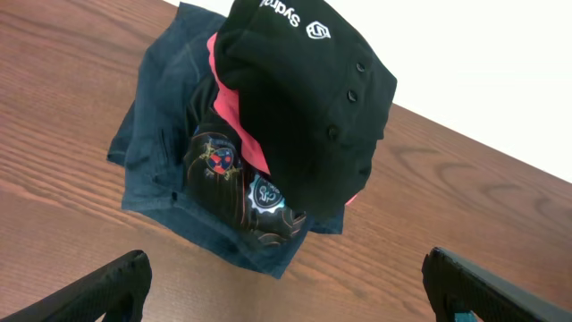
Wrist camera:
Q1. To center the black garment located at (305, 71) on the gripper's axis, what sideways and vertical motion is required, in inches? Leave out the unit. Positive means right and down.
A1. (0.6, -1.2)

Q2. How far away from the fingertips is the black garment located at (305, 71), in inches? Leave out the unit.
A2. 7.7

